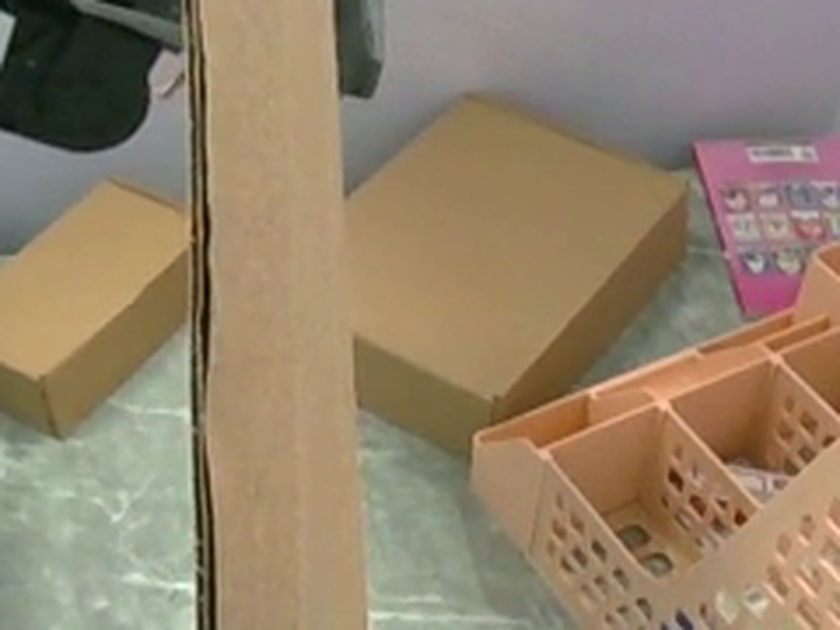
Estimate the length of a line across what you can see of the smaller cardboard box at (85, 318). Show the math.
Real size ≈ 10.8 cm
Edge pixels: (22, 252), (133, 369)
Size in pixels = sqrt((133 - 22)^2 + (369 - 252)^2) = 161 px
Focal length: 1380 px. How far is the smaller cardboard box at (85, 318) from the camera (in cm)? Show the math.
Distance = focal length * real size / size in pixels = 1380 * 10.8 / 161 = 92.6 cm
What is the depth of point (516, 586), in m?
0.797
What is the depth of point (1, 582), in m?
0.796
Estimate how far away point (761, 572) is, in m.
0.595
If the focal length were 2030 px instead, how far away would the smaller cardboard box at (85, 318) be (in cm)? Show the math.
Distance = focal length * real size / size in pixels = 2030 * 10.8 / 161 = 136.2 cm
